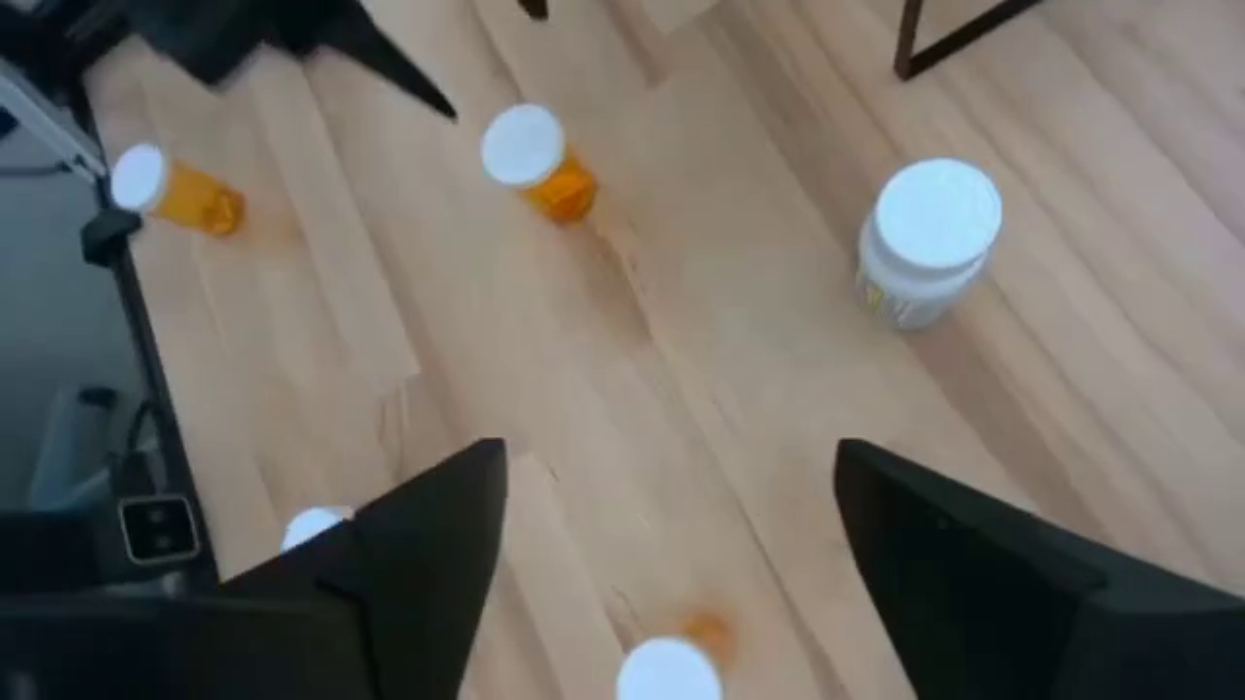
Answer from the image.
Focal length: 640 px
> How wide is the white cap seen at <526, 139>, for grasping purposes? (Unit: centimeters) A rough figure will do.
4 centimeters.
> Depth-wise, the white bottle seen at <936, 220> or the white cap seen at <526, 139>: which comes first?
The white bottle.
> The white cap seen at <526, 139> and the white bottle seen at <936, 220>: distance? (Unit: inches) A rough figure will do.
8 inches.
